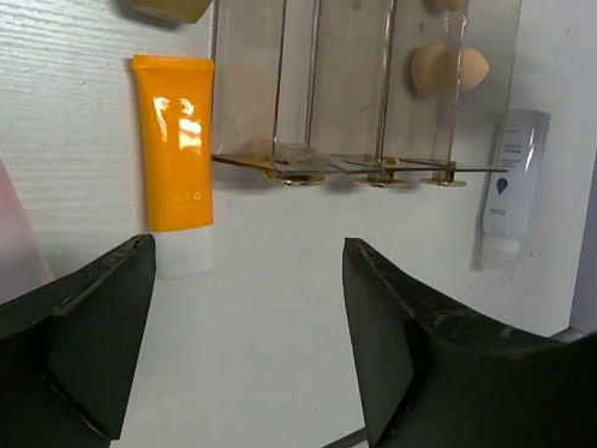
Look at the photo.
From the camera's viewpoint, would 'go left of the orange tube' be a good hint for finding the white bottle at 511,189?
no
First claim: the orange tube is closer to the camera than the white bottle at 511,189. Second claim: the white bottle at 511,189 is closer to the camera than the orange tube. Which should be accepted, the second claim or the first claim?
the first claim
In the camera's view, shifting the gripper which way, right or left, would widen the sideways gap to the orange tube?
right
Which of the white bottle at 511,189 or the orange tube could the wrist camera touch with a longer straight move?
the white bottle
